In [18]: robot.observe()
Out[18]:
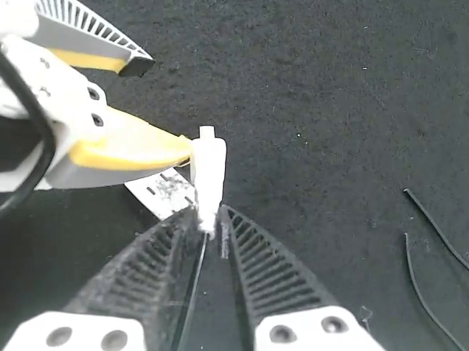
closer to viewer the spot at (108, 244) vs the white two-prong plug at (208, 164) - the white two-prong plug at (208, 164)
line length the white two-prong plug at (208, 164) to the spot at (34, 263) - 6.0 inches
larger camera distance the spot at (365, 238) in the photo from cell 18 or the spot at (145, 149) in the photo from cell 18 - the spot at (365, 238) in the photo from cell 18
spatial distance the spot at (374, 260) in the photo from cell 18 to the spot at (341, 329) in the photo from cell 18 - 8.6 inches
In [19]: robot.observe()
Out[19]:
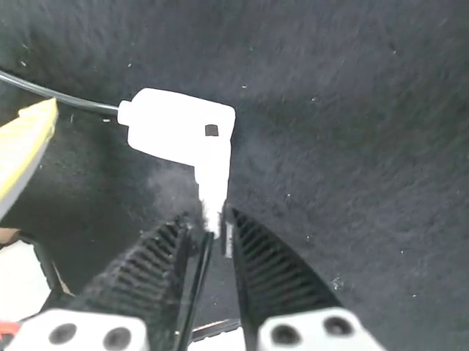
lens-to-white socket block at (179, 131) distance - 6.4 inches
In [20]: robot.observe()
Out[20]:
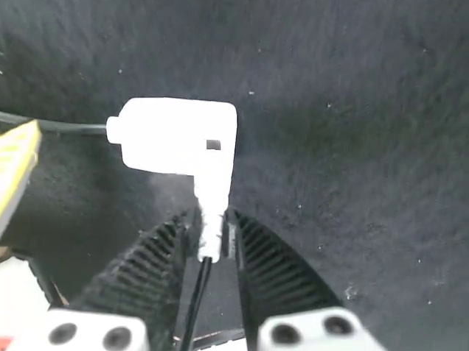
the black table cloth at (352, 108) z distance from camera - 5.8 inches
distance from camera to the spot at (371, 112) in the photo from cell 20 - 5.8 inches
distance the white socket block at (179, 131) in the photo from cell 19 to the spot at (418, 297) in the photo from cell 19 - 8.1 inches
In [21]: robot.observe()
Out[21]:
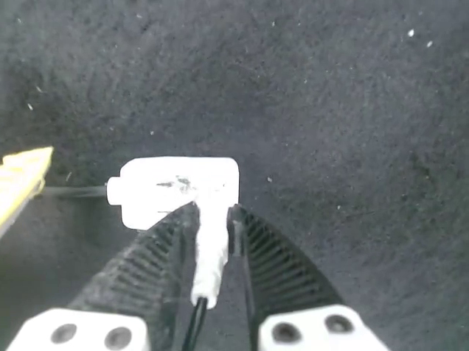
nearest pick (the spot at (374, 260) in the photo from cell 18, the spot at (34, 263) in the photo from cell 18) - the spot at (34, 263) in the photo from cell 18
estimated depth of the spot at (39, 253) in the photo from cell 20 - 8.3 inches
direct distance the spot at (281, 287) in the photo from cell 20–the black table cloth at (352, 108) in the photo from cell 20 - 3.6 inches
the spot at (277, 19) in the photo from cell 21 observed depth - 4.4 inches
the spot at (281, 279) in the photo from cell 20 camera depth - 3.6 inches
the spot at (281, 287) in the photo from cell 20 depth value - 3.5 inches
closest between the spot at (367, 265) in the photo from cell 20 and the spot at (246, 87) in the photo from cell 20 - the spot at (246, 87) in the photo from cell 20
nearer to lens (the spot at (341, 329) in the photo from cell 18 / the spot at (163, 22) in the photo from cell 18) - the spot at (341, 329) in the photo from cell 18
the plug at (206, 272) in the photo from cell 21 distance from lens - 4.6 inches
